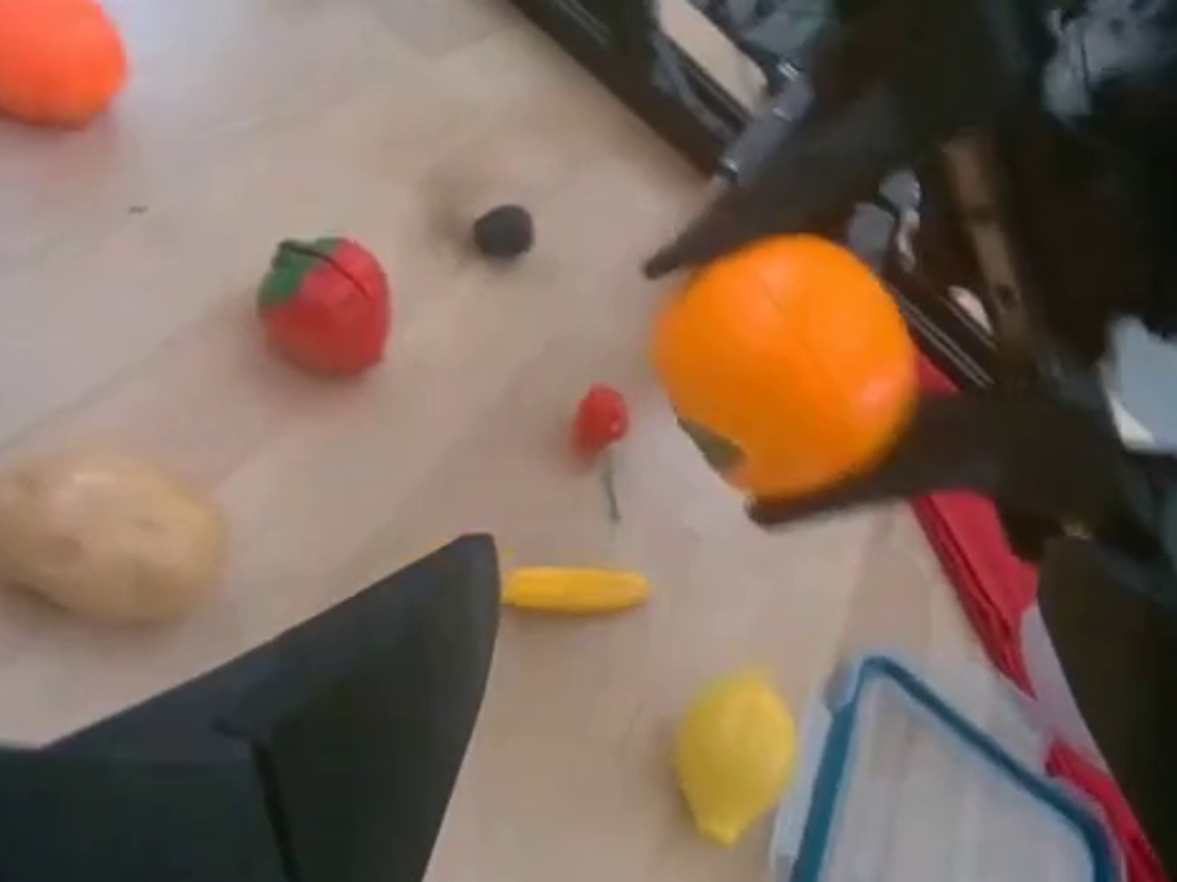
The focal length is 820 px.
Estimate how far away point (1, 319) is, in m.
0.247
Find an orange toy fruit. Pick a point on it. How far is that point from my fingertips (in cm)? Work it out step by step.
Where the fingertips would meet: pixel (754, 582), depth: about 10.9 cm
Orange toy fruit: pixel (786, 370), depth: about 15.2 cm
Ahead = object depth - fingertip depth = 15.2 - 10.9 = 4.3 cm
Right of the fingertips: about 1.0 cm
Down from the fingertips: about -3.2 cm
Straight-line distance = sqrt(ahead^2 + right^2 + down^2) = sqrt(4.3^2 + 1.0^2 + (-3.2)^2) = 5.5 cm
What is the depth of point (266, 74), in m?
0.357
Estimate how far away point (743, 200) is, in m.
0.171
